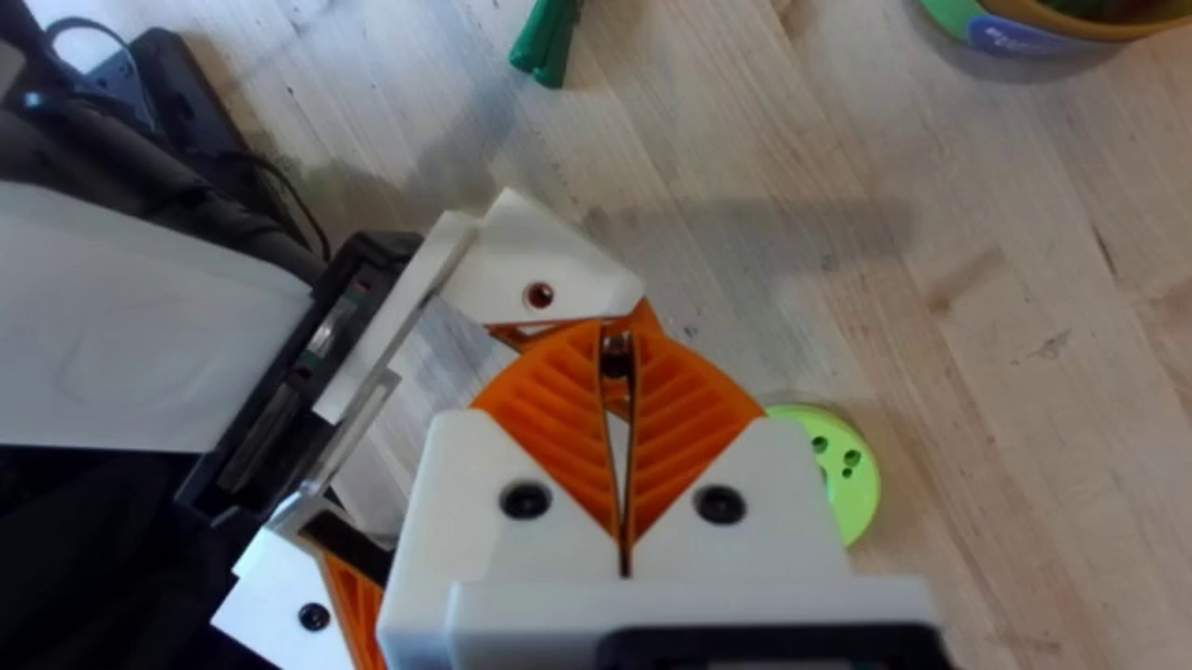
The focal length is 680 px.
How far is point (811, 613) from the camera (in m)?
0.09
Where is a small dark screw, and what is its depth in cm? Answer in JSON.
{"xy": [717, 499], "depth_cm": 12.1}
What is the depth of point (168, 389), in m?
0.17
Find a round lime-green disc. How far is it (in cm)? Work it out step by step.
Pixel: (839, 445)
Endpoints: (804, 406), (870, 518)
Apparent size = sqrt((870 - 804)^2 + (518 - 406)^2) = 130 px
True size ≈ 7.2 cm
Depth = focal length * true size / apparent size = 680 * 7.2 / 130 = 37.7 cm
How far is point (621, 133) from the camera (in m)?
0.37
